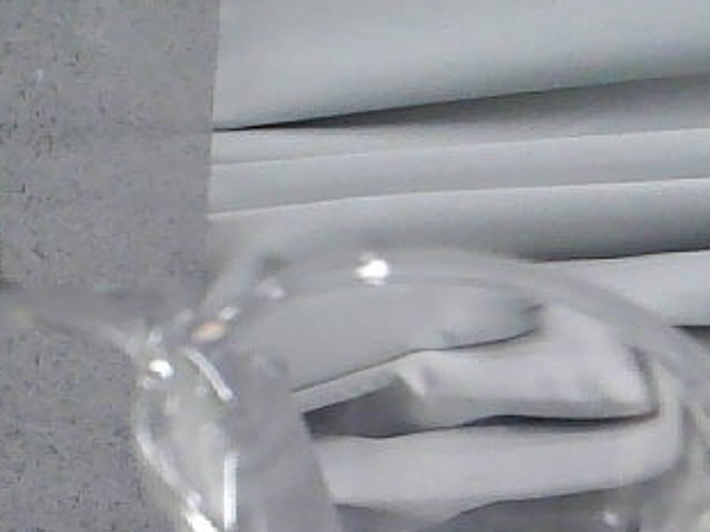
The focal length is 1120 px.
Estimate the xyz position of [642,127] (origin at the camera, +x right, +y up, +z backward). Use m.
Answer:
(0.169, 0.082, -0.656)

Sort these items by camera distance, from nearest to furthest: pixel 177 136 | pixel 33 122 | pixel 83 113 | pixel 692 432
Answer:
1. pixel 692 432
2. pixel 33 122
3. pixel 83 113
4. pixel 177 136

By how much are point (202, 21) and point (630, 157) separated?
273 millimetres

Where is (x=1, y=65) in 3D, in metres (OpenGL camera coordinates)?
(-0.147, 0.083, -0.489)

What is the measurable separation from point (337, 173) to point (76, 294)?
207 mm

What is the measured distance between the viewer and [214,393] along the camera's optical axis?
160 millimetres

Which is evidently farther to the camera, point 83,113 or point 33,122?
point 83,113

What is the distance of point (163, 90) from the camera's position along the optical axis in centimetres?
64.7

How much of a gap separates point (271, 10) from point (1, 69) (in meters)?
0.267

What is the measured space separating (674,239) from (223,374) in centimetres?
50.0

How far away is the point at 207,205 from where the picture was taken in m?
0.698

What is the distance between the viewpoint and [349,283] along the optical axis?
0.615ft

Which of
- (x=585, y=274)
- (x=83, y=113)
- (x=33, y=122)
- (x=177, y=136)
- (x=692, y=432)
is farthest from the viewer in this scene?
(x=177, y=136)

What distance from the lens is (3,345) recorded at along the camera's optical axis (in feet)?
1.578

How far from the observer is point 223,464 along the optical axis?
6.20 inches

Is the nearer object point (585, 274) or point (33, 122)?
point (33, 122)

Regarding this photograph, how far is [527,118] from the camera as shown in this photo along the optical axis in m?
0.690

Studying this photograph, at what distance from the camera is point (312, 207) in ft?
2.208

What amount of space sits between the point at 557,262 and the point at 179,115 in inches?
9.26

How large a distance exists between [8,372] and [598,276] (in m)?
0.312

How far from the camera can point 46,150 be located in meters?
0.521

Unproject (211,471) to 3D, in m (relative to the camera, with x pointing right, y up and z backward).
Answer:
(-0.020, -0.029, -0.157)
